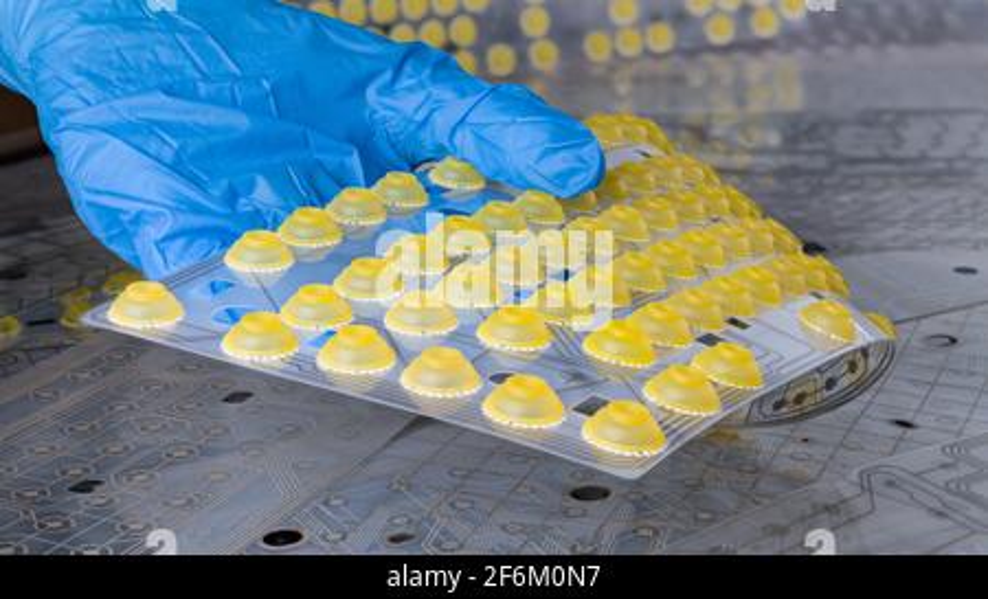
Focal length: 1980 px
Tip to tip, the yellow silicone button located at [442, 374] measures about 1.7 cm.
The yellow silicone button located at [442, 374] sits 42.7 cm from the camera.
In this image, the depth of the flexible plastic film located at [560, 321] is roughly 45.6 cm.
